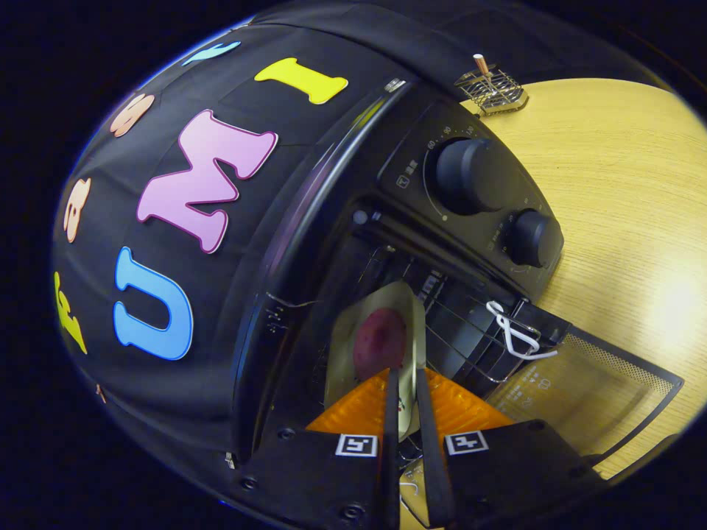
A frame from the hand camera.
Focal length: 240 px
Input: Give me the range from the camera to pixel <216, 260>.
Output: That's 533 millimeters.
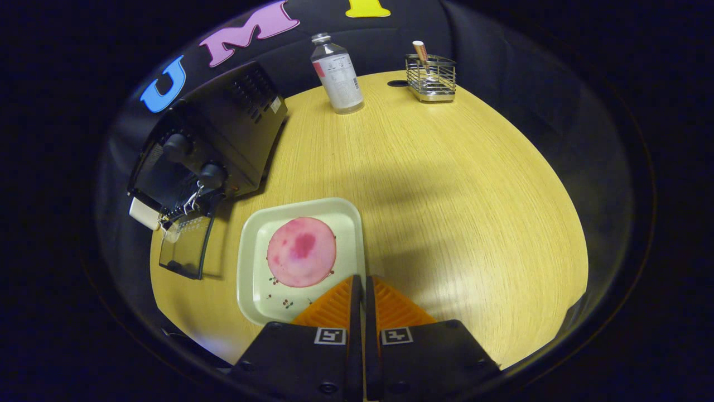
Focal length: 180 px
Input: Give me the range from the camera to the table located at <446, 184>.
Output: That's 185 millimeters.
